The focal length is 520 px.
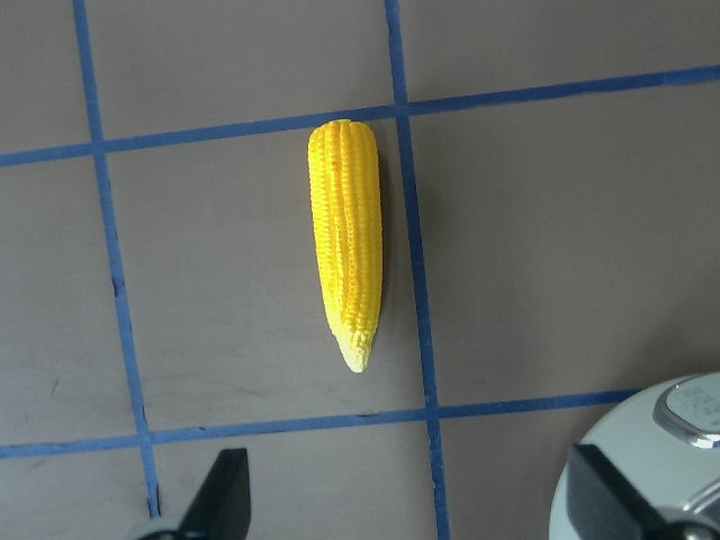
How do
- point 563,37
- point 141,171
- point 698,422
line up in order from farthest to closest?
point 141,171, point 563,37, point 698,422

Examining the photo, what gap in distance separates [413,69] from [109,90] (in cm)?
23.5

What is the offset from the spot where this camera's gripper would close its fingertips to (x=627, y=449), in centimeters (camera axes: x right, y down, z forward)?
(16.0, 6.0, 18.0)

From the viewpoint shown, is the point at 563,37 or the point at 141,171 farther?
the point at 141,171

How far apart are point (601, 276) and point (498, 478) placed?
18.2 cm

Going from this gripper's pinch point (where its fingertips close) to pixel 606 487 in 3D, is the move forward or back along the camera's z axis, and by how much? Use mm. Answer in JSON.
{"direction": "back", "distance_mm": 39}

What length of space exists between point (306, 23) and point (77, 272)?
10.58 inches

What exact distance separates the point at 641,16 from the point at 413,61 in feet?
0.552

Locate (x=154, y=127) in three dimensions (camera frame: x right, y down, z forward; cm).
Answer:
(-16.4, -11.0, 40.5)

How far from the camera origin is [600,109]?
0.386 m

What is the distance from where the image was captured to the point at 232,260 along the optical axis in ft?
1.359

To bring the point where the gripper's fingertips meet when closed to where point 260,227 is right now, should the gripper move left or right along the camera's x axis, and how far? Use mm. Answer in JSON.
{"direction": "left", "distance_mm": 94}

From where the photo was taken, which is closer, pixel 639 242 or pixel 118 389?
pixel 639 242

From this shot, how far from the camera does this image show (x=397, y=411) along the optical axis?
16.58 inches

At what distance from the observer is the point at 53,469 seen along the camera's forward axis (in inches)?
17.43

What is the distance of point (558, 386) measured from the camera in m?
0.411

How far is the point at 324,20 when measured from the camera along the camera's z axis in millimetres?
389

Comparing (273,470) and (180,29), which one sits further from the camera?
(273,470)

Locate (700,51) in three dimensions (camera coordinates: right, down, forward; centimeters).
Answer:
(24.5, -15.9, 37.7)

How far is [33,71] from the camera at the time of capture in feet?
1.328

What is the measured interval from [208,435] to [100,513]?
0.122m

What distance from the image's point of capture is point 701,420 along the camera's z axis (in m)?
0.311

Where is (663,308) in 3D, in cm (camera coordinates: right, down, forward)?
(22.9, 3.1, 40.0)

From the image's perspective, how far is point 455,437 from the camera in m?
0.421

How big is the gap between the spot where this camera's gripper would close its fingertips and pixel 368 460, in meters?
0.284

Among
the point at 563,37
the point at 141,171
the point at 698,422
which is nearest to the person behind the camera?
the point at 698,422

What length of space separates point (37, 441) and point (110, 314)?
13.2 centimetres
